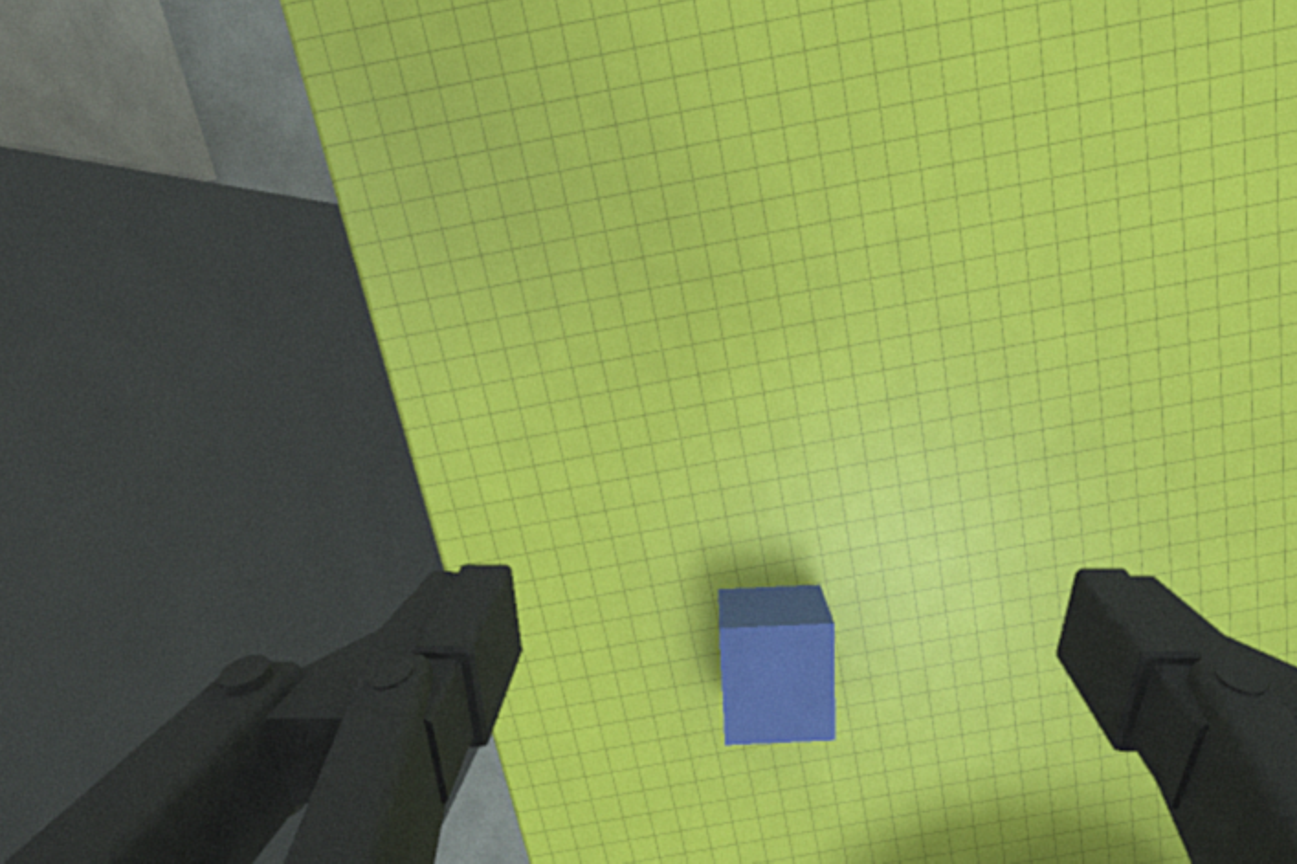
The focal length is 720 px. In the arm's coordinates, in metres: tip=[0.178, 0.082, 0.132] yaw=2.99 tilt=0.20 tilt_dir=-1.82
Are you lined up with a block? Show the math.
Block: pixel (776, 664)
Where the gripper would land: (747, 437)
Gap right in the picture ≈ 0.006 m
Gap up in the picture ≈ -0.056 m
Picture right, in the arm's axes = (cos(yaw), sin(yaw)) = (cos(2.99), sin(2.99)) = (-0.989, 0.151)
Picture up, in the arm's axes = (-sin(yaw), cos(yaw)) = (-0.151, -0.989)
Move = gap right * picture right + gap up * picture up = 0.006 * (-0.989, 0.151) + (-0.056) * (-0.151, -0.989) = (0.003, 0.056) m
Goal = tip + move = (0.178, 0.082) + (0.003, 0.056) = (0.181, 0.138) m
Length of the move = sqrt(0.003^2 + 0.056^2) = 0.056 m
Lined up (within 0.02 m)? 0.056 >= 0.02, so no
